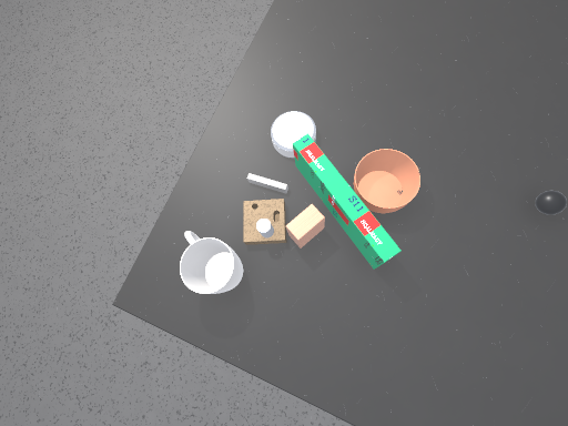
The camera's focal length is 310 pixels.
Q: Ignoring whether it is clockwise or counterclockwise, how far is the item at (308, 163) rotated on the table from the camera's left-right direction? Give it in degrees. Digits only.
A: 57
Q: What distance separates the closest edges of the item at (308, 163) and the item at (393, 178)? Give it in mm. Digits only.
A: 13
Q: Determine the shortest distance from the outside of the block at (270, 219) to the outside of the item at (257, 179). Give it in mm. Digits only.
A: 18
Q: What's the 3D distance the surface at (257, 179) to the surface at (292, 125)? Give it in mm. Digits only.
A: 119
